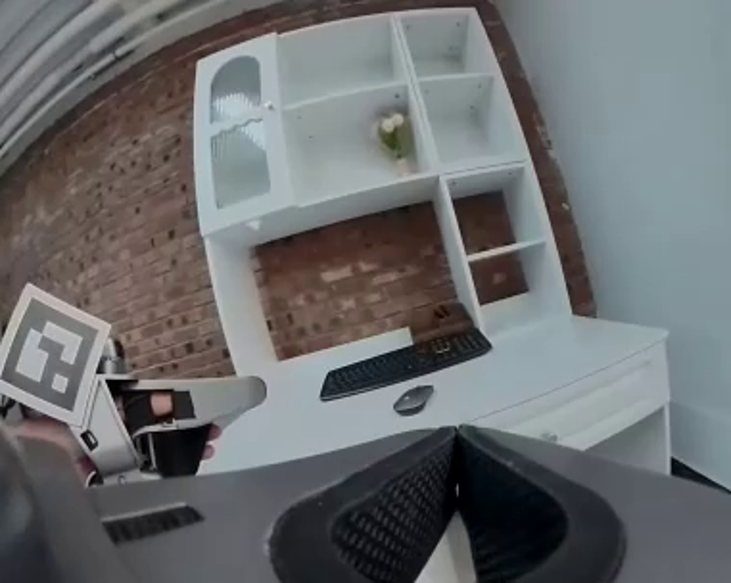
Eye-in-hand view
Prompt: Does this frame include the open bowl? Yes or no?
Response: no

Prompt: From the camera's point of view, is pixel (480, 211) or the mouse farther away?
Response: Pixel (480, 211), I'd say.

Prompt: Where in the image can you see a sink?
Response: I can't spot any sink.

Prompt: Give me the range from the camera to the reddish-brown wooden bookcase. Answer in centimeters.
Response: The camera can't see the reddish-brown wooden bookcase from here.

